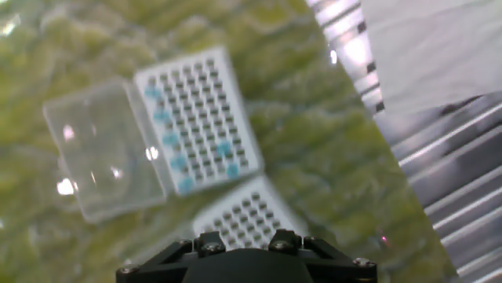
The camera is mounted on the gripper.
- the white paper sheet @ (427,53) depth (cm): 35.9
